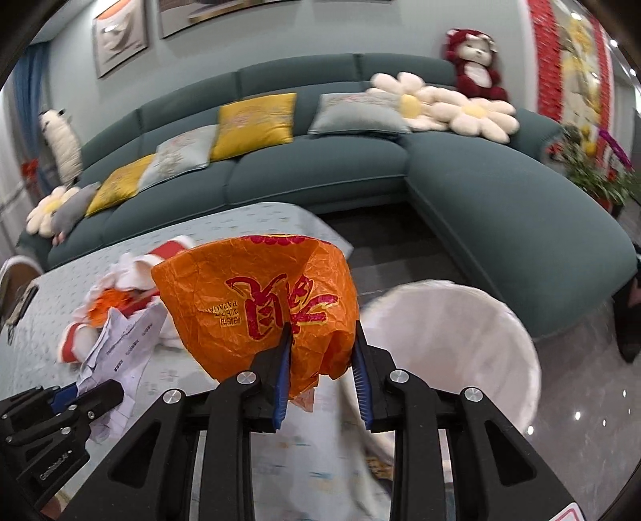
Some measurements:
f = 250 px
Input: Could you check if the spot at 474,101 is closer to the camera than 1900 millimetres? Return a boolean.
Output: True
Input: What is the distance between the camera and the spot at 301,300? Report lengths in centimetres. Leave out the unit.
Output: 10.1
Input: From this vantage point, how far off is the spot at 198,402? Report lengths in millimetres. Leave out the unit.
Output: 67
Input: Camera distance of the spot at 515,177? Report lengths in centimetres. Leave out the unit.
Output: 53.6
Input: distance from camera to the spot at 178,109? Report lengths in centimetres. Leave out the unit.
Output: 109.0
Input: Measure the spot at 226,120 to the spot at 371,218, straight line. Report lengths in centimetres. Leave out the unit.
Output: 90.4
